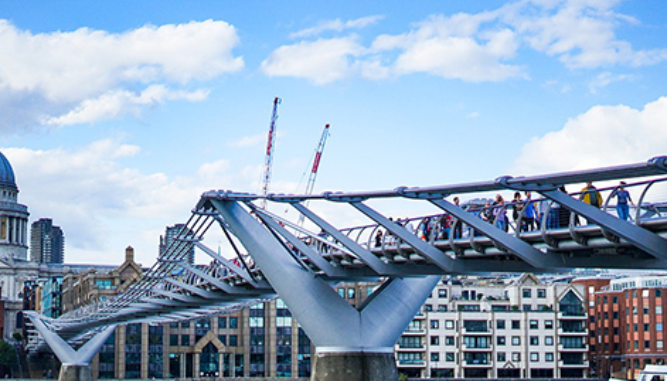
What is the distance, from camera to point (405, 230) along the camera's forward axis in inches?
1481

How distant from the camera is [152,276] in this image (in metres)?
73.5

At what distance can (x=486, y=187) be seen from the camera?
30541mm

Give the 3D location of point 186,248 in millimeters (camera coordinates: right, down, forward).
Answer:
(-8172, 3221, 67730)

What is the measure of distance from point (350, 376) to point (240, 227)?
749cm

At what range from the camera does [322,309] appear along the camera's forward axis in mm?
45022

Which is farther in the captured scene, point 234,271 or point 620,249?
point 234,271

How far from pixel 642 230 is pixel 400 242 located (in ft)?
40.8

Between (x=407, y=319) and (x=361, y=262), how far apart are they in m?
3.74

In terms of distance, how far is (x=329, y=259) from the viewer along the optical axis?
4583 centimetres

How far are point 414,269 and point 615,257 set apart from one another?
1026cm

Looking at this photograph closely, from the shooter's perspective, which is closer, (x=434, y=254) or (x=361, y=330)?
(x=434, y=254)

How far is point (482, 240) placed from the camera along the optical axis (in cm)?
3564

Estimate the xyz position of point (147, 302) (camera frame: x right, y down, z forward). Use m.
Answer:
(-11.64, 7.02, 76.46)

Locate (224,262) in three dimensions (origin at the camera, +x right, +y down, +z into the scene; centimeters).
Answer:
(-515, 341, 5768)

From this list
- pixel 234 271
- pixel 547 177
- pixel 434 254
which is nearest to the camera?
pixel 547 177

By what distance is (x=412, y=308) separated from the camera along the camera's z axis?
45.9 meters

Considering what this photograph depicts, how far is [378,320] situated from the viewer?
44.8 metres

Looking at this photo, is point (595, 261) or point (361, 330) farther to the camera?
point (361, 330)

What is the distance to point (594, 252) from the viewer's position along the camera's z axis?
3296cm

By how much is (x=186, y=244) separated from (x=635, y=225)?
133 ft

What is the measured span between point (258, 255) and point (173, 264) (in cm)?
2294

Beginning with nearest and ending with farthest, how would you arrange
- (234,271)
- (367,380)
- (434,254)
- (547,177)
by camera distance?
(547,177)
(434,254)
(367,380)
(234,271)
